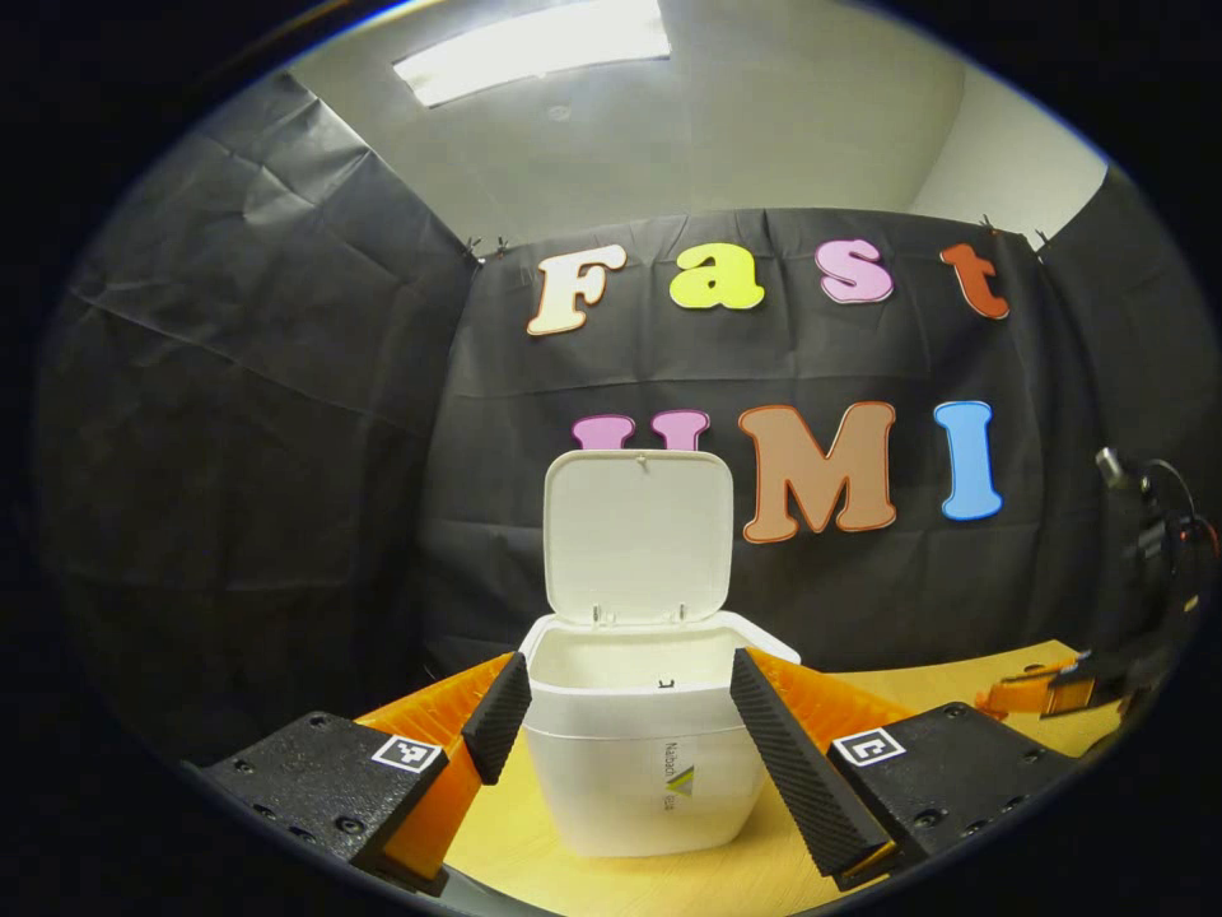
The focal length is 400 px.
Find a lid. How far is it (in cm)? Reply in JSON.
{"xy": [638, 501], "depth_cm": 39.0}
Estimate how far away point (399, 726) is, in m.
0.071
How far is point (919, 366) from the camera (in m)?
0.678
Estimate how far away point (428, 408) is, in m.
0.919
